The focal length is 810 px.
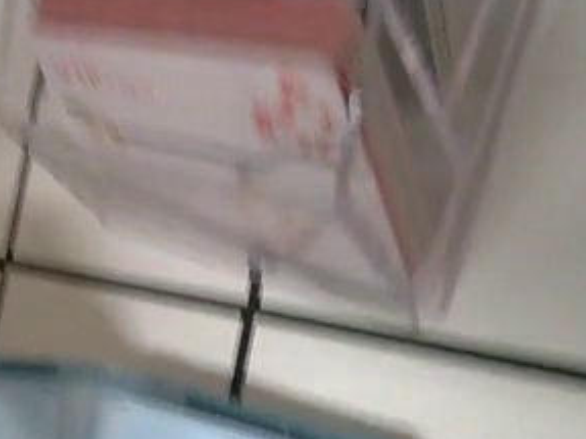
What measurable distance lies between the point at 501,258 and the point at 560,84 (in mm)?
36

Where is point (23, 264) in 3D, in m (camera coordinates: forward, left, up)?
(0.247, 0.085, -0.014)

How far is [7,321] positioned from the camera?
0.246 meters

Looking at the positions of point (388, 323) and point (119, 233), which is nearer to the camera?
point (388, 323)

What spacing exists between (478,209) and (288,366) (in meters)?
0.055

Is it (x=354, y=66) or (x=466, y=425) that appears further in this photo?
(x=466, y=425)

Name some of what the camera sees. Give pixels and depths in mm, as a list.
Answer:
- credit cards [199,66]: 150 mm

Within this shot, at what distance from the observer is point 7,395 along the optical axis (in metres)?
0.194

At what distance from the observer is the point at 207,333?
20.1 cm

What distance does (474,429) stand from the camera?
0.160 meters

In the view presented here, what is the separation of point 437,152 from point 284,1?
0.138 ft

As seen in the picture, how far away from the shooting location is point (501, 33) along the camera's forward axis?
167mm

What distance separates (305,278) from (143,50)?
6.5 centimetres

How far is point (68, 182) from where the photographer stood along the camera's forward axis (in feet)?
0.795

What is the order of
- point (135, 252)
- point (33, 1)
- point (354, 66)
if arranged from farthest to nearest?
point (135, 252)
point (33, 1)
point (354, 66)

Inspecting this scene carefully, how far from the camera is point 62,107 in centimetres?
19.1

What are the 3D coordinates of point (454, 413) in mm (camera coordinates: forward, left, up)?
(163, -32, -39)

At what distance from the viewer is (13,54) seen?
272 millimetres
